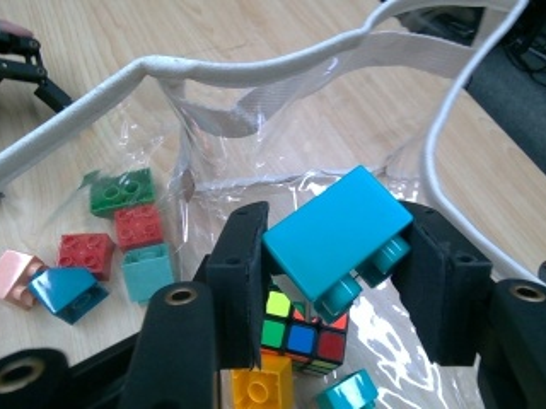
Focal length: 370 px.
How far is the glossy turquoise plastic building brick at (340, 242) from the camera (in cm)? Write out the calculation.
Physical span ≈ 3.5 cm
Edges: (283, 291), (393, 199)
Span in the image = √((393 − 283)² + (291 − 199)²) = 143 px
Depth = focal length × physical span ÷ span in the image = 370 × 3.5 ÷ 143 = 9.1 cm
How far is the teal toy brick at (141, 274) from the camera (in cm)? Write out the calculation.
Physical span ≈ 3.1 cm
Edges: (125, 278), (170, 269)
Span in the image = √((170 − 125)² + (278 − 269)²) = 46 px
Depth = focal length × physical span ÷ span in the image = 370 × 3.1 ÷ 46 = 24.9 cm
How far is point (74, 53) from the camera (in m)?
0.379
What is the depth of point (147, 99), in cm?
36.8
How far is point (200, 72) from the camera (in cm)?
12.6
